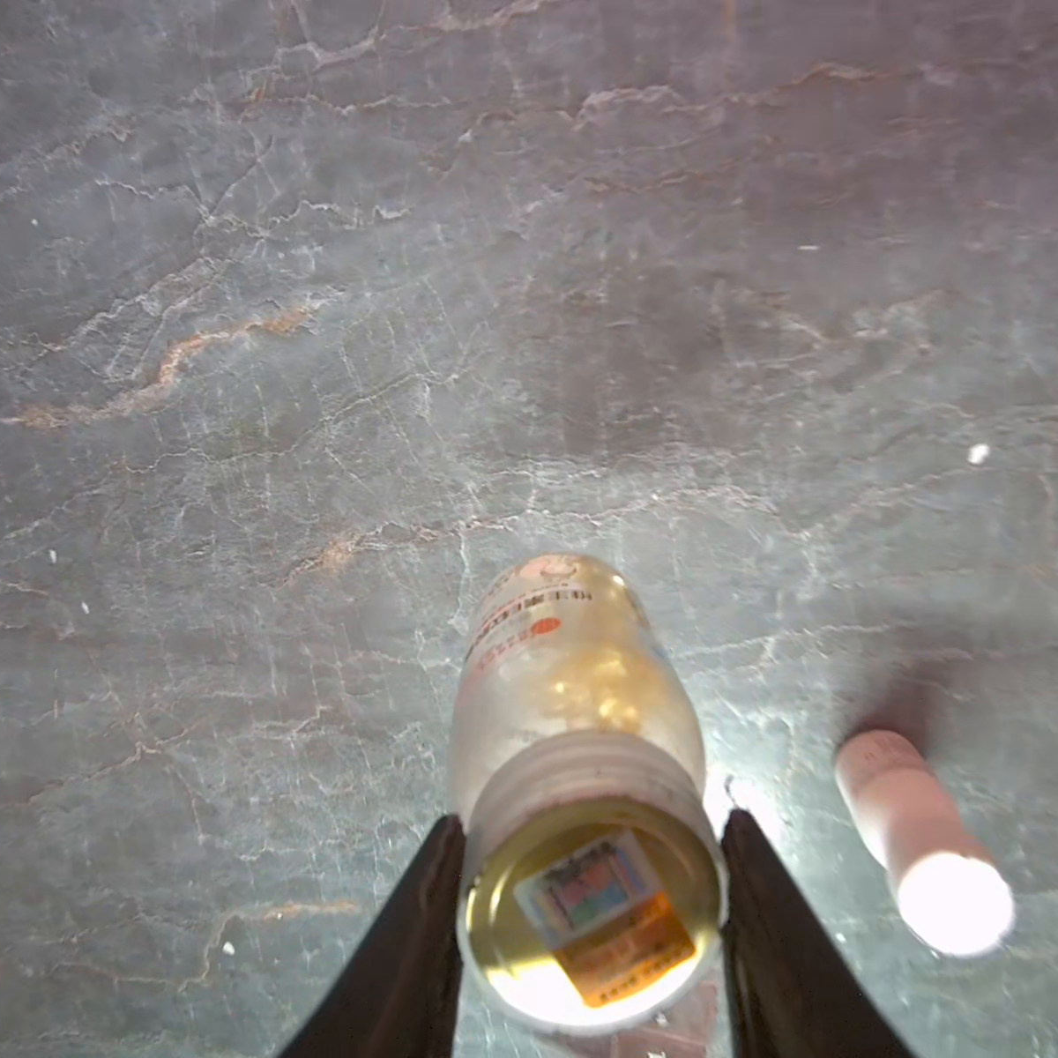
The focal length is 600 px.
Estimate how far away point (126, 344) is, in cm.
28.0
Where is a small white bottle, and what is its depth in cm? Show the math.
Position in the image: (955, 901)
Opposite edges: (886, 868), (961, 819)
Span in the image = sqrt((961 - 886)**2 + (868 - 819)**2) = 90 px
True span ~ 2.9 cm
Distance from the camera = focal length * true span / span in the image = 600 * 2.9 / 90 = 19.3 cm
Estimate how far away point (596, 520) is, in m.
0.255
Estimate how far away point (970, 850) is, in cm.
18.1
